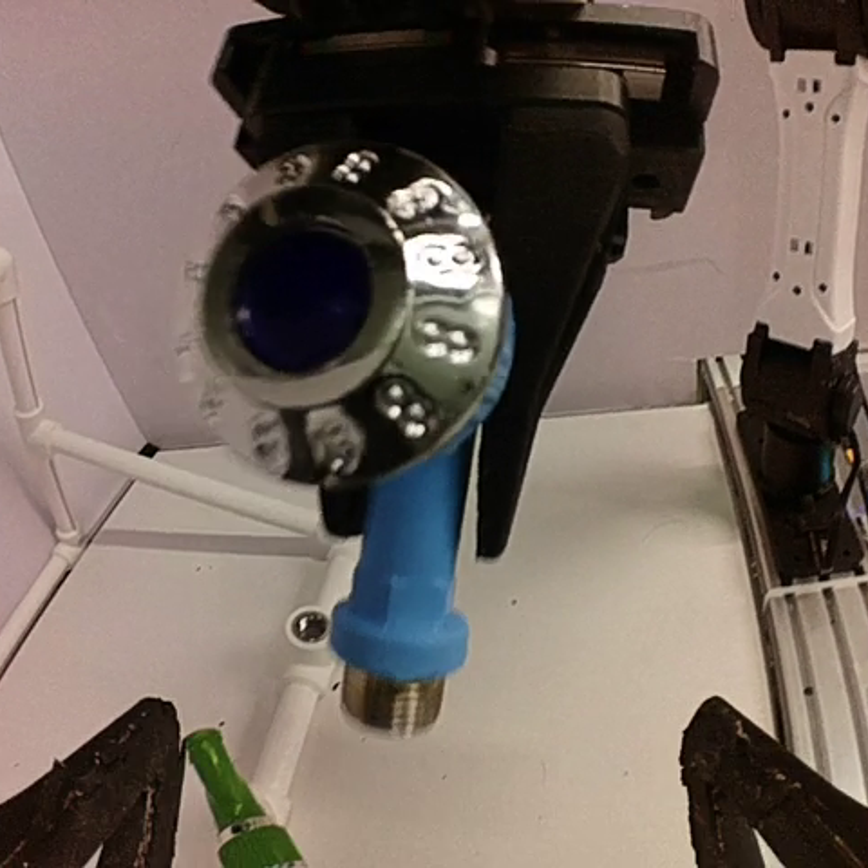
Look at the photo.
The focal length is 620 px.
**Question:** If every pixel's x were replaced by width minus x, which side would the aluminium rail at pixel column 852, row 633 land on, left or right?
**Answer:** Left.

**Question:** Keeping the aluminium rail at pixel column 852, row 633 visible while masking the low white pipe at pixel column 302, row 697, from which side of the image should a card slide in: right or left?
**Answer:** Left.

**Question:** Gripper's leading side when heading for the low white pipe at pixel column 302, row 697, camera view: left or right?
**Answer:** Left.

